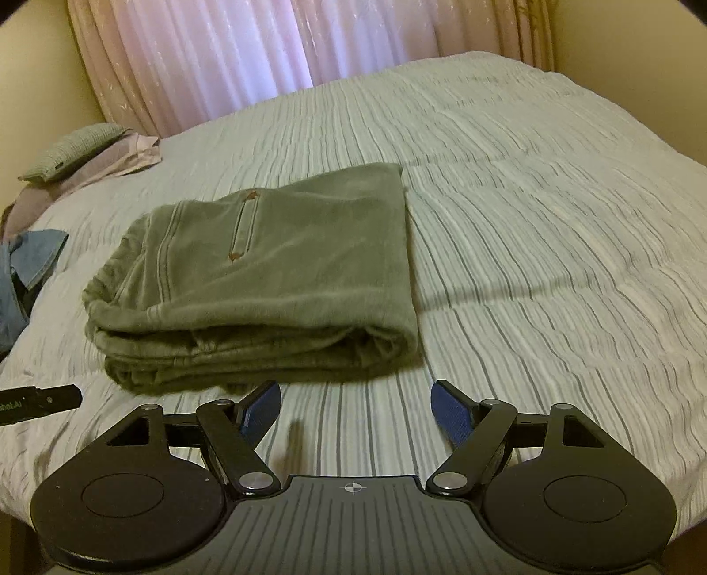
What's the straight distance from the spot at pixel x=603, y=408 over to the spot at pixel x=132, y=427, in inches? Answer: Roughly 7.8 inches.
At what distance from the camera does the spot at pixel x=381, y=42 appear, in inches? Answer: Roughly 40.1 inches.
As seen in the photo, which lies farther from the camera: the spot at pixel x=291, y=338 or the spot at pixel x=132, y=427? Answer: The spot at pixel x=291, y=338.
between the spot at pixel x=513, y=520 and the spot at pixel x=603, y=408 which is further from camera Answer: The spot at pixel x=603, y=408.
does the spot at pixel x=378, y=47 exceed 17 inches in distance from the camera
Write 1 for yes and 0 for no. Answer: 1
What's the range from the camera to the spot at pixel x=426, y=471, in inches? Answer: Roughly 5.3 inches.
